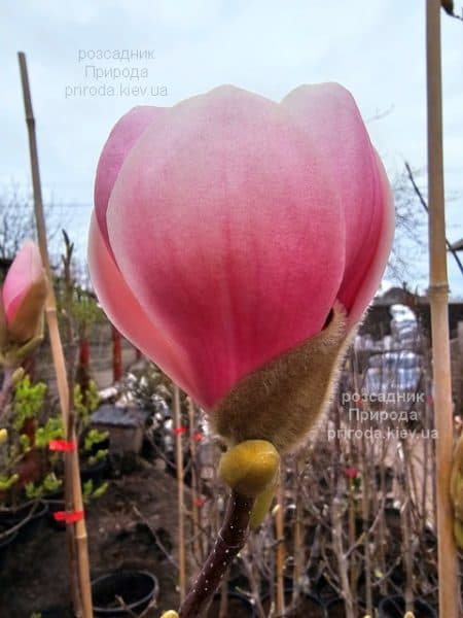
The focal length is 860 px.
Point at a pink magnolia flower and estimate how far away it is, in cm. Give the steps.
Location: (237, 229)
Opposite edges: (119, 328), (363, 127)
Size in pixels = sqrt((363 - 119)**2 + (328 - 127)**2) = 316 px
Real size ~ 8.6 cm
Depth = focal length * real size / size in pixels = 860 * 8.6 / 316 = 23.4 cm
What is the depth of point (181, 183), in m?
0.231
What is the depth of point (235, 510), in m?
0.236
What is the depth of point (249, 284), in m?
0.234
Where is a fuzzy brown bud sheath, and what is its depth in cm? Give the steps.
Location: (286, 390)
Opposite edges: (229, 442), (354, 329)
Size in pixels = sqrt((354 - 229)**2 + (442 - 329)**2) = 169 px
Real size ~ 4.7 cm
Depth = focal length * real size / size in pixels = 860 * 4.7 / 169 = 23.9 cm
